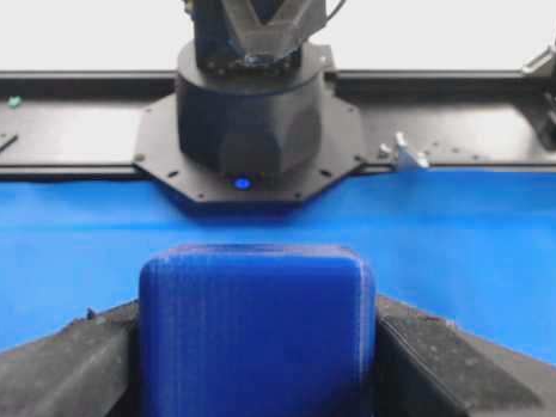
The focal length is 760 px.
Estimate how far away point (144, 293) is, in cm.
13.6
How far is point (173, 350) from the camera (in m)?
0.136
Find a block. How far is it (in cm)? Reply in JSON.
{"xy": [256, 365], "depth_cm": 13.6}
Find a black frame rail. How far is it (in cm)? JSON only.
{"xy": [25, 87], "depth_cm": 76.9}
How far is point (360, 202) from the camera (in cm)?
62.1
